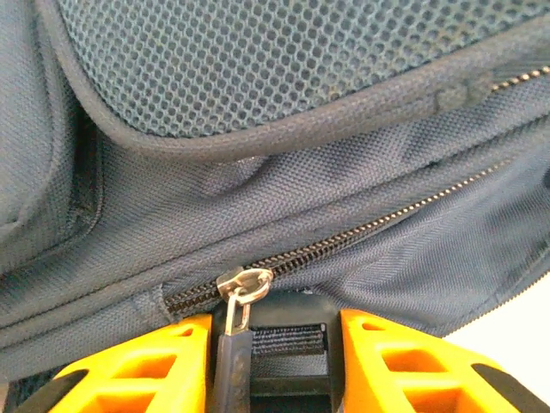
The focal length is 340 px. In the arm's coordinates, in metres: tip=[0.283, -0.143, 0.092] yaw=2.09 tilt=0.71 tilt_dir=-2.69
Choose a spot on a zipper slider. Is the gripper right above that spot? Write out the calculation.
Zipper slider: at (241, 287)
Spot straight below the gripper: (278, 331)
Offset right in the image ≈ -0.010 m
Offset up in the image ≈ 0.011 m
Image right, in the arm's axes = (cos(yaw), sin(yaw)) = (cos(2.09), sin(2.09)) = (-0.496, 0.868)
Image up, in the arm's axes = (-sin(yaw), cos(yaw)) = (-0.868, -0.496)
Move = offset right × image right + offset up × image up = -0.010 × (-0.496, 0.868) + 0.011 × (-0.868, -0.496) = (-0.005, -0.014) m
New position = tip + move = (0.283, -0.143) + (-0.005, -0.014) = (0.278, -0.157) m
Length of the move = √((-0.005)² + (-0.014)²) = 0.015 m
Lined up (within 0.02 m)? 0.015 < 0.02, so yes
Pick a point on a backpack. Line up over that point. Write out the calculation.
Backpack: at (350, 146)
Spot straight below the gripper: (278, 331)
Offset right in the image ≈ 0.014 m
Offset up in the image ≈ 0.040 m
Image right, in the arm's axes = (cos(yaw), sin(yaw)) = (cos(2.09), sin(2.09)) = (-0.496, 0.868)
Image up, in the arm's axes = (-sin(yaw), cos(yaw)) = (-0.868, -0.496)
Move = offset right × image right + offset up × image up = 0.014 × (-0.496, 0.868) + 0.040 × (-0.868, -0.496) = (-0.042, -0.008) m
New position = tip + move = (0.283, -0.143) + (-0.042, -0.008) = (0.241, -0.151) m
Length of the move = √((-0.042)² + (-0.008)²) = 0.043 m
Lined up already (within 0.02 m)? 0.043 ≥ 0.02, so no
